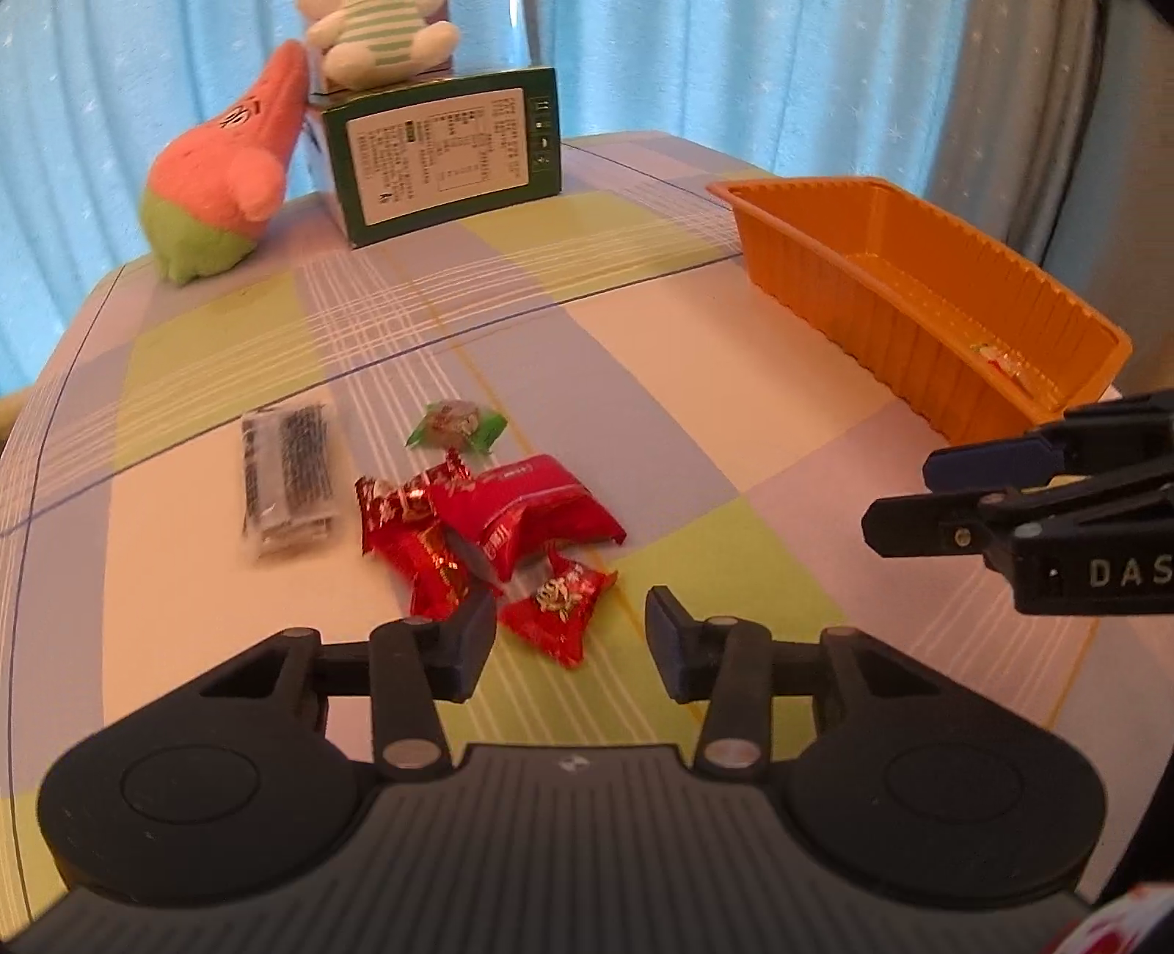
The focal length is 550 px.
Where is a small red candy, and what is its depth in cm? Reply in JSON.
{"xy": [552, 621], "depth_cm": 17.5}
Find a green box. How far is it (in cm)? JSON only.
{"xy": [434, 150], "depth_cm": 38.5}
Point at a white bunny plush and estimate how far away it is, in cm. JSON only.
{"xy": [373, 41], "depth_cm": 31.4}
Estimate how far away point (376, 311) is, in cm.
32.8
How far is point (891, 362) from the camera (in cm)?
26.1
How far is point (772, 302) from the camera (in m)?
0.338
